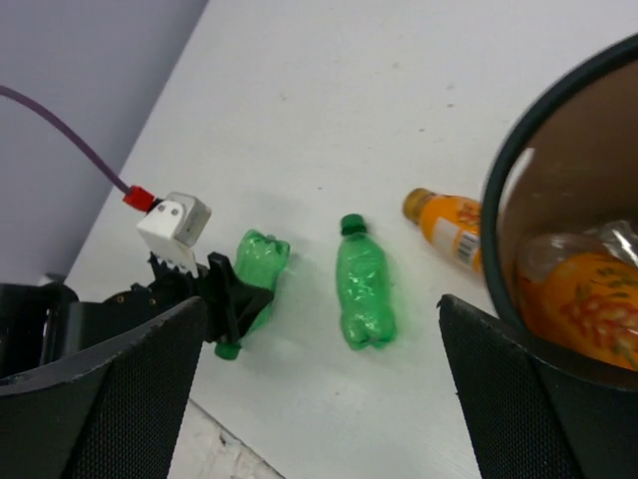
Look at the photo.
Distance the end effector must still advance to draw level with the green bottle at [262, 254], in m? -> 0.201 meters more.
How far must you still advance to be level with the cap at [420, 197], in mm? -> About 236 millimeters, forward only.
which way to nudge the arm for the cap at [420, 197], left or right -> Right, no doubt.
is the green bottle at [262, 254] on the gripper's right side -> nope
